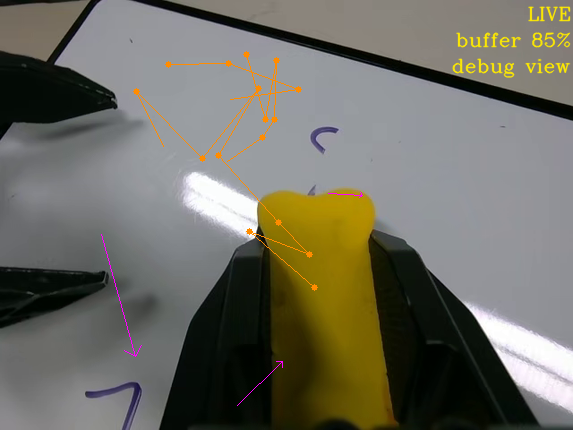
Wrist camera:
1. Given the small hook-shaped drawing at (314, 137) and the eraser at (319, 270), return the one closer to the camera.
the eraser
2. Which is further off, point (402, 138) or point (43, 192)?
point (43, 192)
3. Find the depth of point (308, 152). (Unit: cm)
approx. 13.3 centimeters
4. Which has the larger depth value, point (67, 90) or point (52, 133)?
point (52, 133)
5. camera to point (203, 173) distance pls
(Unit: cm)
approx. 14.0 centimeters
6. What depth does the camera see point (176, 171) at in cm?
approx. 14.3 centimeters
